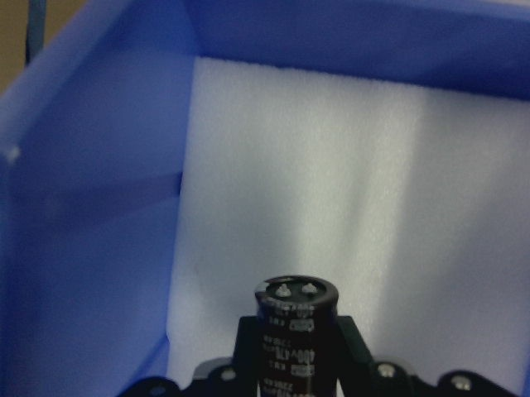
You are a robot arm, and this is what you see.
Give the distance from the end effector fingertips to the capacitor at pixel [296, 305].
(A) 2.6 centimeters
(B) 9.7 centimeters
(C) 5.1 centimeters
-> (A) 2.6 centimeters
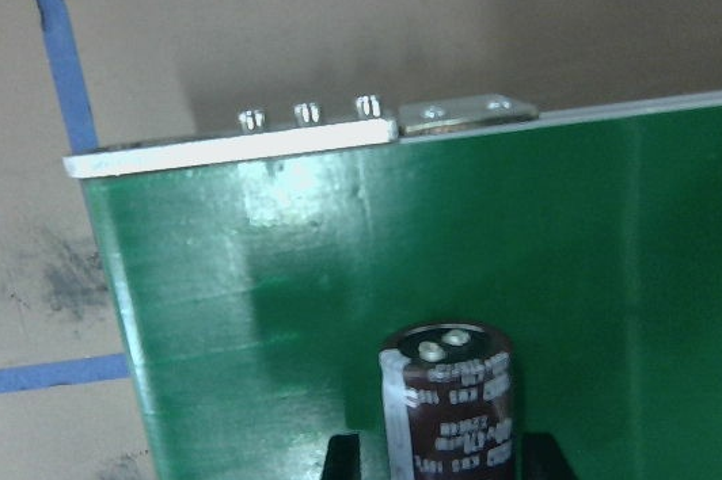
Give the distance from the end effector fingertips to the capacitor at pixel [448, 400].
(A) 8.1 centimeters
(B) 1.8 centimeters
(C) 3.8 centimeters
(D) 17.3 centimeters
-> (C) 3.8 centimeters
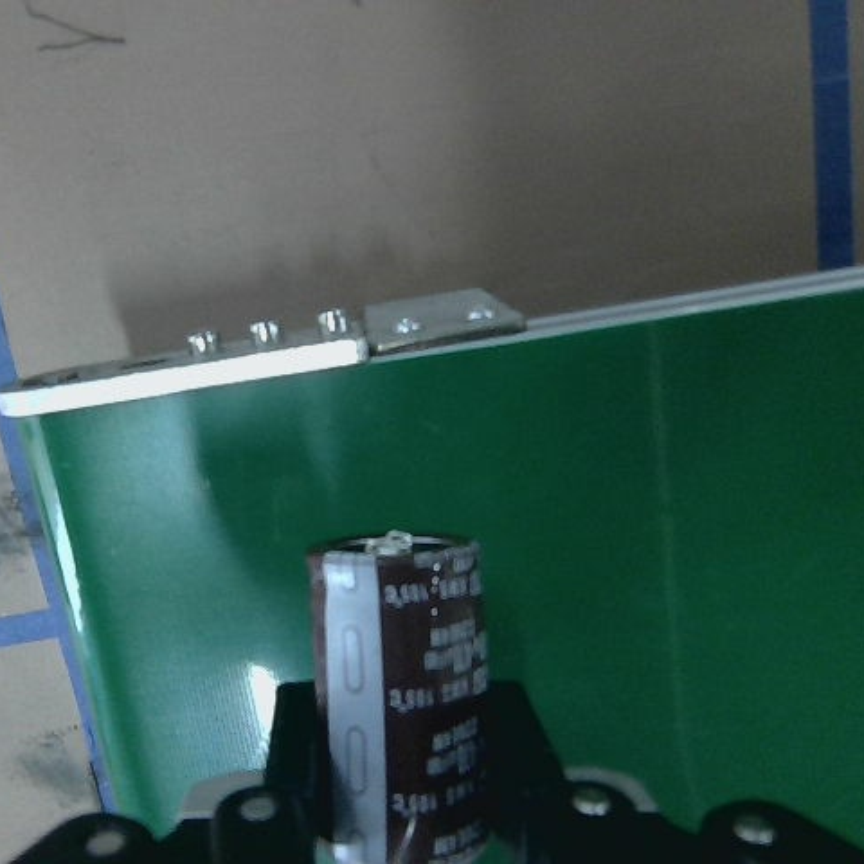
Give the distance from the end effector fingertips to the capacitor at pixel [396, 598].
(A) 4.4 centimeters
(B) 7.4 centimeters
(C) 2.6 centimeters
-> (A) 4.4 centimeters
